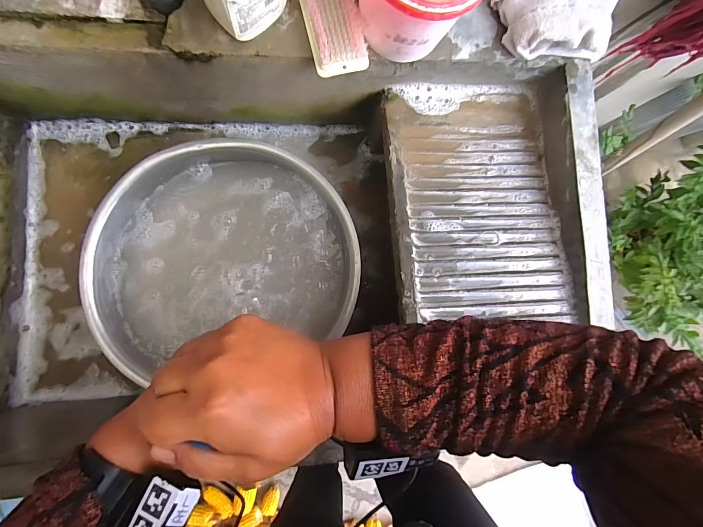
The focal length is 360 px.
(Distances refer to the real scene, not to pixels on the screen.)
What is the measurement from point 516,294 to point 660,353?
0.274 metres

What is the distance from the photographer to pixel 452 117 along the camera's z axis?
0.519 meters

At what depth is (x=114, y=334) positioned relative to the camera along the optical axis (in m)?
0.522

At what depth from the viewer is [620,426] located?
0.207 metres

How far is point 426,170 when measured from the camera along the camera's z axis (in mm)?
503

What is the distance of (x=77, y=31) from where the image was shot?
0.399 metres

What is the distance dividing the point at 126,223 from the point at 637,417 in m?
0.624

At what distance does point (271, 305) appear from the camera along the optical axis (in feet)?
1.825

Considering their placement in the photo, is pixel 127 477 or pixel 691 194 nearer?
pixel 127 477

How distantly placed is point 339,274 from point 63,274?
0.447m

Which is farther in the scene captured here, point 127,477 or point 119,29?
point 119,29

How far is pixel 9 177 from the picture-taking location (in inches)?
21.44

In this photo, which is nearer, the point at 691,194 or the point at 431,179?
the point at 431,179

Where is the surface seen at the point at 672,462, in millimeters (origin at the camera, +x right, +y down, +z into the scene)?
(158, 97, 184)

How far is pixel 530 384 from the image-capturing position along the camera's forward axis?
225 mm

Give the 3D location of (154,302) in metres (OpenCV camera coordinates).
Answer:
(-0.294, 0.057, 0.549)

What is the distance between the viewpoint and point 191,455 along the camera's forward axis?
21.7cm

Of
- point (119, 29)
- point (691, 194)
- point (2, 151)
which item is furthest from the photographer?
point (691, 194)

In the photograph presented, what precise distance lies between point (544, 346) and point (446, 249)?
259 mm

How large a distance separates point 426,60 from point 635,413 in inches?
16.90

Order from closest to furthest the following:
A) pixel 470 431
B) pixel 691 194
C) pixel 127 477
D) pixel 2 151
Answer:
pixel 470 431
pixel 127 477
pixel 2 151
pixel 691 194

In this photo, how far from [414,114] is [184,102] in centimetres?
35.3

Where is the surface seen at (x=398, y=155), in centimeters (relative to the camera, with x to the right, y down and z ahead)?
(6.6, -15.2, 49.8)
